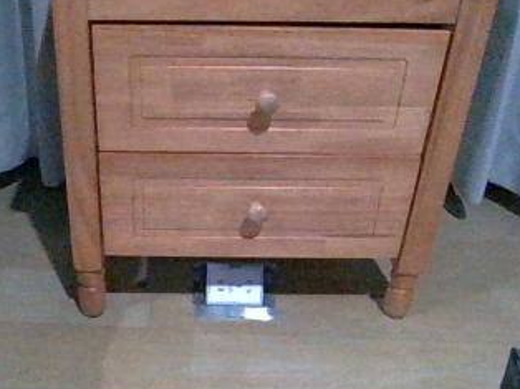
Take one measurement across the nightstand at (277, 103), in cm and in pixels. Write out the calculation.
True size ≈ 43.4 cm
Edge pixels: (61, 102), (468, 104)
Size in the image = sqrt((468 - 61)^2 + (104 - 102)^2) = 407 px
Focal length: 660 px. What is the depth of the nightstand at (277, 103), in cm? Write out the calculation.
Distance = focal length * true size / size in the image = 660 * 43.4 / 407 = 70.4 cm
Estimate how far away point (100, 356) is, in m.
0.842
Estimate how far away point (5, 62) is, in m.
1.018
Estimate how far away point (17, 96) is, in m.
1.063
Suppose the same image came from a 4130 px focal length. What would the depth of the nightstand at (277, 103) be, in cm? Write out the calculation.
Distance = focal length * true size / size in the image = 4130 * 43.4 / 407 = 440.4 cm
